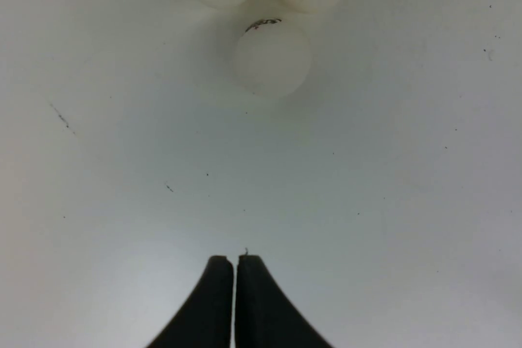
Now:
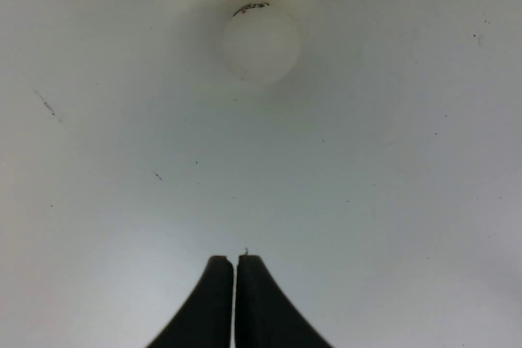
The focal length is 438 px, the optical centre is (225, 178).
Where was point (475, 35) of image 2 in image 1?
[485, 50]
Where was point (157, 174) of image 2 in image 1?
[168, 186]
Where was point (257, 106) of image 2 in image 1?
[268, 119]
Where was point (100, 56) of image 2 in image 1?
[114, 70]
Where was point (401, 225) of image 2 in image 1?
[412, 239]
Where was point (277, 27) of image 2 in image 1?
[289, 43]
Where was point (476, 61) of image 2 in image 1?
[486, 76]
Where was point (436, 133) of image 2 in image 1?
[446, 147]
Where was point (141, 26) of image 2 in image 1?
[155, 40]
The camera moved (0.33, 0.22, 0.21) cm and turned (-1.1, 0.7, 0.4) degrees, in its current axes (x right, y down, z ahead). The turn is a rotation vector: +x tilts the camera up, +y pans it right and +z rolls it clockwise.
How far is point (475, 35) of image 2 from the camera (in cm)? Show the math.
Match in image 1: (485, 50)
Lens distortion: small
With the camera's turn undone = (485, 50) rotated by (1.1, -0.7, -0.4) degrees = (478, 40)
Shift in y = 40 - 35 = 5 px, too small to triangulate
Depth ≈ 25.3 cm
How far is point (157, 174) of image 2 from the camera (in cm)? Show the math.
Match in image 1: (168, 186)
Lens distortion: small
With the camera's turn undone = (168, 186) rotated by (1.1, -0.7, -0.4) degrees = (163, 178)
Shift in x = 163 - 157 = 6 px, too small to triangulate
Depth ≈ 24.6 cm
